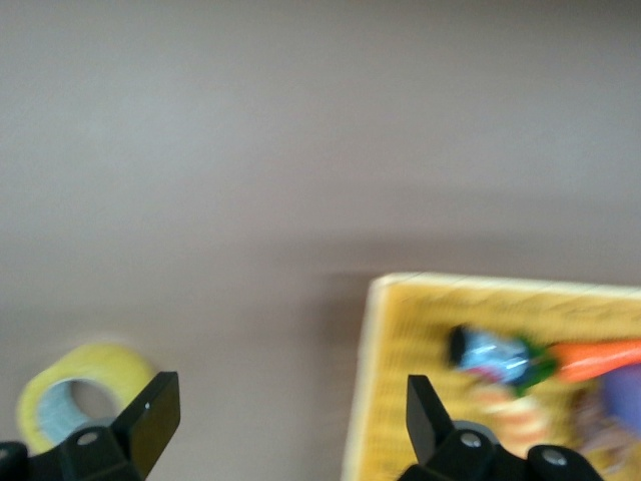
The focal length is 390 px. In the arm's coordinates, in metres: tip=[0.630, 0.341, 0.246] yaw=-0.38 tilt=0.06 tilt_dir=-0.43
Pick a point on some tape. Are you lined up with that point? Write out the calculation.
Tape: at (50, 415)
Spot straight below the gripper: (297, 270)
Error right in the image ≈ -0.255 m
Error up in the image ≈ -0.142 m
Image right, in the arm's axes = (cos(yaw), sin(yaw)) = (cos(-0.38), sin(-0.38)) = (0.929, -0.371)
Image up, in the arm's axes = (-sin(yaw), cos(yaw)) = (0.371, 0.929)
Move = error right * image right + error up * image up = -0.255 * (0.929, -0.371) + (-0.142) * (0.371, 0.929) = (-0.290, -0.037) m
Target = tip + move = (0.630, 0.341) + (-0.290, -0.037) = (0.340, 0.304) m
Length of the move = sqrt((-0.290)^2 + (-0.037)^2) = 0.292 m
Lined up (within 0.02 m)? 0.292 >= 0.02, so no
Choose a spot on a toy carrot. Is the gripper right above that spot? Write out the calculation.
Toy carrot: at (591, 360)
Spot straight below the gripper: (297, 270)
Error right in the image ≈ 0.312 m
Error up in the image ≈ -0.098 m
Image right, in the arm's axes = (cos(yaw), sin(yaw)) = (cos(-0.38), sin(-0.38)) = (0.929, -0.371)
Image up, in the arm's axes = (-sin(yaw), cos(yaw)) = (0.371, 0.929)
Move = error right * image right + error up * image up = 0.312 * (0.929, -0.371) + (-0.098) * (0.371, 0.929) = (0.253, -0.207) m
Target = tip + move = (0.630, 0.341) + (0.253, -0.207) = (0.883, 0.134) m
Length of the move = sqrt(0.253^2 + (-0.207)^2) = 0.327 m
Lined up (within 0.02 m)? 0.327 >= 0.02, so no
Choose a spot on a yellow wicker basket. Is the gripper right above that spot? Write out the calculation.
Yellow wicker basket: at (415, 310)
Spot straight below the gripper: (297, 270)
Error right in the image ≈ 0.127 m
Error up in the image ≈ -0.045 m
Image right, in the arm's axes = (cos(yaw), sin(yaw)) = (cos(-0.38), sin(-0.38)) = (0.929, -0.371)
Image up, in the arm's axes = (-sin(yaw), cos(yaw)) = (0.371, 0.929)
Move = error right * image right + error up * image up = 0.127 * (0.929, -0.371) + (-0.045) * (0.371, 0.929) = (0.101, -0.089) m
Target = tip + move = (0.630, 0.341) + (0.101, -0.089) = (0.731, 0.252) m
Length of the move = sqrt(0.101^2 + (-0.089)^2) = 0.135 m
Lined up (within 0.02 m)? 0.135 >= 0.02, so no
